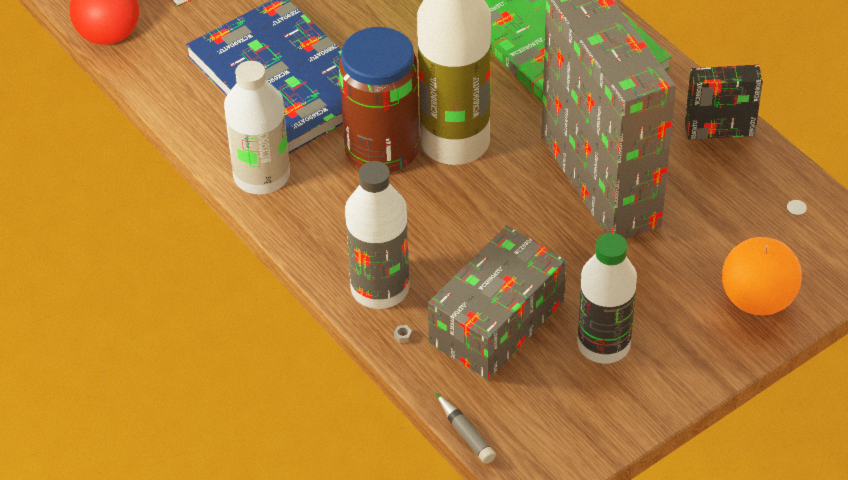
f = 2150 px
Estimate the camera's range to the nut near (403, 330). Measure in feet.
7.1 ft.

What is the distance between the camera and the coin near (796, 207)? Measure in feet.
7.5 ft.

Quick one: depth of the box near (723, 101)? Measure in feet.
7.5 ft.

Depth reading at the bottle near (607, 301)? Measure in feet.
6.8 ft.

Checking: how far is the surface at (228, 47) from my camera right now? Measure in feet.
7.9 ft.

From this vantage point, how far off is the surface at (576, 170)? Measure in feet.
7.5 ft.

